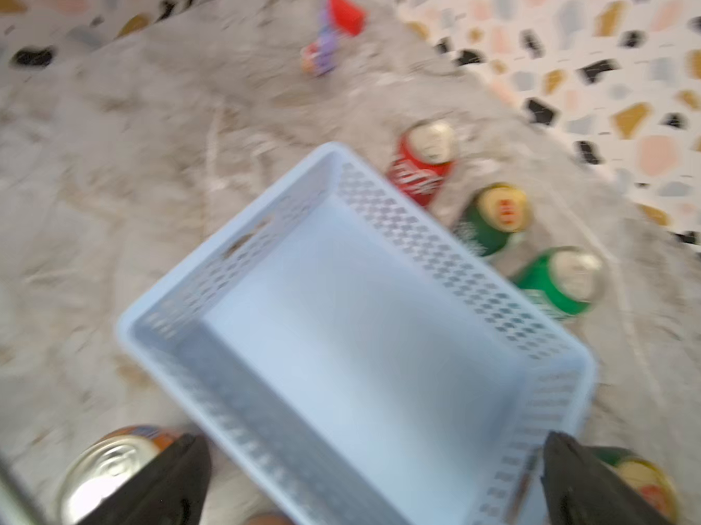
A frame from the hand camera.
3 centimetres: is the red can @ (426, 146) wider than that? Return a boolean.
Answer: true
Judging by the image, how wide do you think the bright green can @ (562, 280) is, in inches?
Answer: approx. 2.9 inches
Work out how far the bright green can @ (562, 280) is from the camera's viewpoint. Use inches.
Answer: approx. 13.0 inches
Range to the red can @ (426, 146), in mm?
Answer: approx. 364 millimetres
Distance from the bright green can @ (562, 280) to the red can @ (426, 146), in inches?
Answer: approx. 7.1 inches
